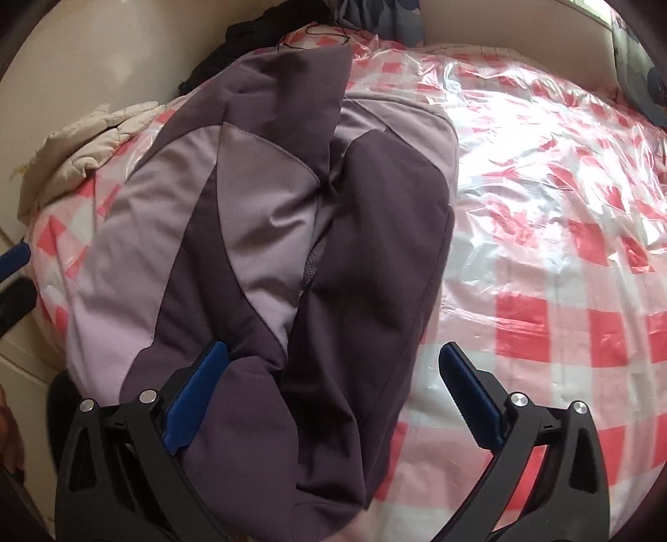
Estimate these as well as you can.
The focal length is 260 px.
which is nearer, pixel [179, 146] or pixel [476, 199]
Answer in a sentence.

For pixel [179, 146] versus pixel [476, 199], closer to the camera is pixel [179, 146].

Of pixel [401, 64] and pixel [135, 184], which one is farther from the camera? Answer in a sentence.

Of pixel [135, 184] and pixel [401, 64], the more remote from the camera is pixel [401, 64].

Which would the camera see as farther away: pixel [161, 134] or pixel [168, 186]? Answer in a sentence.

Looking at pixel [161, 134] and pixel [168, 186], the one further back is pixel [161, 134].

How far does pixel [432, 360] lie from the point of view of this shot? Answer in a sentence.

From the lens, pixel [432, 360] is about 162mm away.

